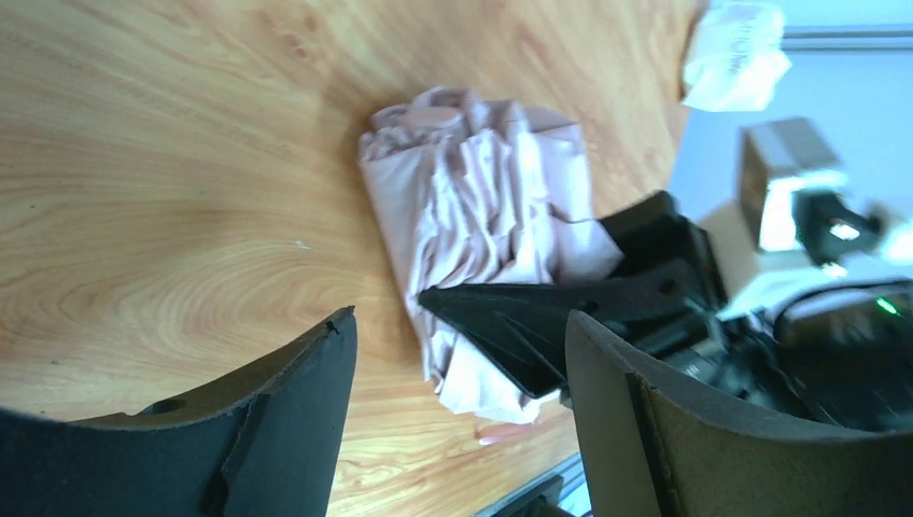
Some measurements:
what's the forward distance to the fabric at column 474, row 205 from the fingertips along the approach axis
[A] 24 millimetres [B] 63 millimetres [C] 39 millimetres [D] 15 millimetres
B
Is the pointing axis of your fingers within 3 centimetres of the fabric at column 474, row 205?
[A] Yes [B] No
A
